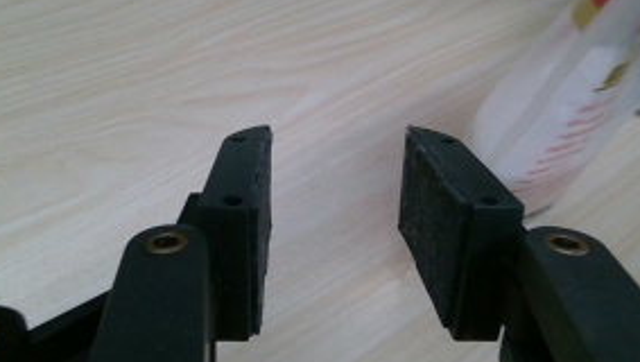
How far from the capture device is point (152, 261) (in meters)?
0.070

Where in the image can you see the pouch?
(604,69)

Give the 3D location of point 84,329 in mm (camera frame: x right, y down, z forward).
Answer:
(-34, 21, 69)

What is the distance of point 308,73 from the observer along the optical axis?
28.0cm

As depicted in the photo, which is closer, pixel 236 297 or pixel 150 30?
pixel 236 297

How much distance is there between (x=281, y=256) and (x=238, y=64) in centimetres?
11.9

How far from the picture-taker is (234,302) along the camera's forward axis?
8.4 cm

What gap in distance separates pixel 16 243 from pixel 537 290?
0.666 ft

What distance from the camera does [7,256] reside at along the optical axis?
0.196 metres

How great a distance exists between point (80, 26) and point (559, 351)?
0.936 feet

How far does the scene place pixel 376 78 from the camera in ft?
0.945

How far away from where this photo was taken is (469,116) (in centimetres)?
28.5

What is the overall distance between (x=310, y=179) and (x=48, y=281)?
122 millimetres

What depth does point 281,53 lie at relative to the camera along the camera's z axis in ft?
0.935

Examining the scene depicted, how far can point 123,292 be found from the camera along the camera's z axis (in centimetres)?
6.4

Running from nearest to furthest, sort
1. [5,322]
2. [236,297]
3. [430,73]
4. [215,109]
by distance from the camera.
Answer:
[5,322] → [236,297] → [215,109] → [430,73]

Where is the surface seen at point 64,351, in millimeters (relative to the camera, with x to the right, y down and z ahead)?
(-36, 24, 67)

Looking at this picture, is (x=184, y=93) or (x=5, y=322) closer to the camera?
(x=5, y=322)
